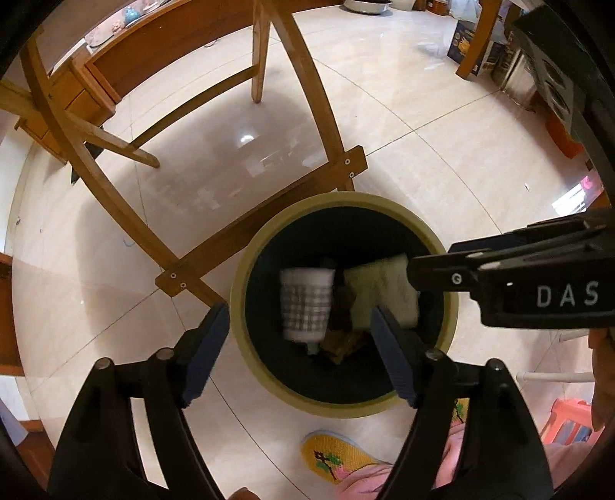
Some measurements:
Q: I need to know: is the point at (196, 160) over 40 centimeters from the camera? True or false?
A: True
Q: I need to know: is the point at (408, 167) over 100 centimeters from the camera? True or false?
A: False
Q: I need to know: is the point at (358, 111) over 24 centimeters from the camera? True or false?
A: True
Q: I need to know: is the point at (205, 82) over 30 centimeters from the camera? True or false?
A: True
Q: I need to know: is the point at (478, 220) over 100 centimeters from the camera? True or false?
A: False
Q: I need to know: is the point at (215, 103) over 29 centimeters from the camera? True or false?
A: True
Q: Where along the depth axis is the point at (345, 44), counting from the camera?
A: 71.5 centimeters
